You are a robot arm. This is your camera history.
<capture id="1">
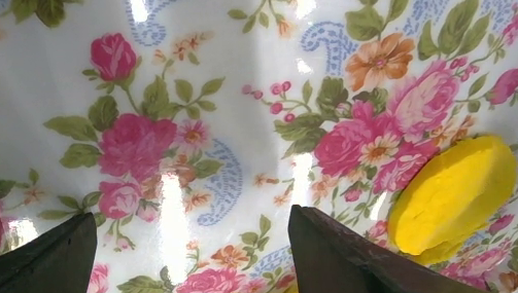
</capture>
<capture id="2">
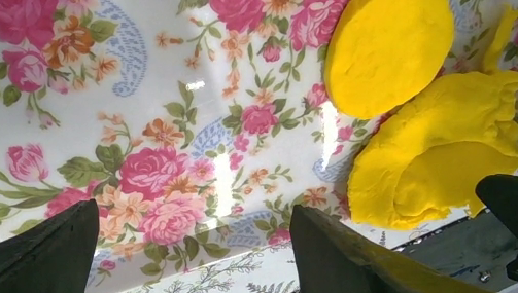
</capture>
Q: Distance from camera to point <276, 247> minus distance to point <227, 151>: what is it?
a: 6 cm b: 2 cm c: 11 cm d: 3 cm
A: a
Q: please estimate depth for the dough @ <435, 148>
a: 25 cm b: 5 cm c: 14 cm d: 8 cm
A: a
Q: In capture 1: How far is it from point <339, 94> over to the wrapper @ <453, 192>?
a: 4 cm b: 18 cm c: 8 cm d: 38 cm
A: c
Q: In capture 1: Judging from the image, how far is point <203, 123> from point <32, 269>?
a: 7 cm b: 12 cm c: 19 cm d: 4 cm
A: a
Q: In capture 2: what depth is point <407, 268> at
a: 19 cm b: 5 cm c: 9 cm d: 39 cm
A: c
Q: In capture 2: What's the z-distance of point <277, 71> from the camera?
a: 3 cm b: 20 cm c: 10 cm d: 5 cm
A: b
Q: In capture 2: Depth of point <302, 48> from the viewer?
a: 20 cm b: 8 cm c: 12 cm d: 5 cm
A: a
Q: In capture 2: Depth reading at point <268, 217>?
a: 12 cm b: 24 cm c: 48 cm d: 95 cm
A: b
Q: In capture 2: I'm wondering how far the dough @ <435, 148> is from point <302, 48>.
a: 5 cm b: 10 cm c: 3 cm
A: b
